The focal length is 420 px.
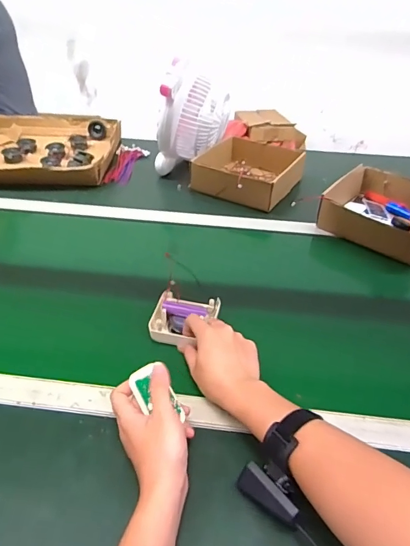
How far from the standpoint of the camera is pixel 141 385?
18.45 inches

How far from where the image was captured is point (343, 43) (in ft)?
7.07

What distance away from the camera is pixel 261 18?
85.98 inches

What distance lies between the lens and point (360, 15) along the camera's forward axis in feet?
6.74

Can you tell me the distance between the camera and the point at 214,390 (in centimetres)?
49.1

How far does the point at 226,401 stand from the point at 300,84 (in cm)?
222.2

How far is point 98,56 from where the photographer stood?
91.70 inches

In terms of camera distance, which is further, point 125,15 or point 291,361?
point 125,15

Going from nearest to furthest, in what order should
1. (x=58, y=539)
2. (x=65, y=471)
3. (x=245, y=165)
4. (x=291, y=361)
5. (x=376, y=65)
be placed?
(x=58, y=539) → (x=65, y=471) → (x=291, y=361) → (x=245, y=165) → (x=376, y=65)

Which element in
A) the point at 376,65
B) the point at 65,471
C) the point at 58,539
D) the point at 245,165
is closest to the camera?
the point at 58,539

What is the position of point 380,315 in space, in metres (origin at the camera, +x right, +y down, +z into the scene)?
(0.288, 0.070, 0.686)

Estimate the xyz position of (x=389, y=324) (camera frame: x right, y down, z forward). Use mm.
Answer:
(302, 84, 684)

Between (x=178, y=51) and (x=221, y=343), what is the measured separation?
2.20 meters

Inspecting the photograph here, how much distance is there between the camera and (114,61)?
2331 millimetres

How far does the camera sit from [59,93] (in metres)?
2.30

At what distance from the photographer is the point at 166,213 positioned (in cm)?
88.1

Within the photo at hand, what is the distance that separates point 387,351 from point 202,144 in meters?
0.59

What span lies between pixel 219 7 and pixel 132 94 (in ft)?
2.10

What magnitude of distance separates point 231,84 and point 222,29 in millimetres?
273

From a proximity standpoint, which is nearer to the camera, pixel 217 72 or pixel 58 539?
pixel 58 539

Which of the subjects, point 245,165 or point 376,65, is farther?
point 376,65

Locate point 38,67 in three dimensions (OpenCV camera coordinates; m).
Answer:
(-0.908, -1.118, 2.274)

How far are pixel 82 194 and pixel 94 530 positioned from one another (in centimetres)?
71.6
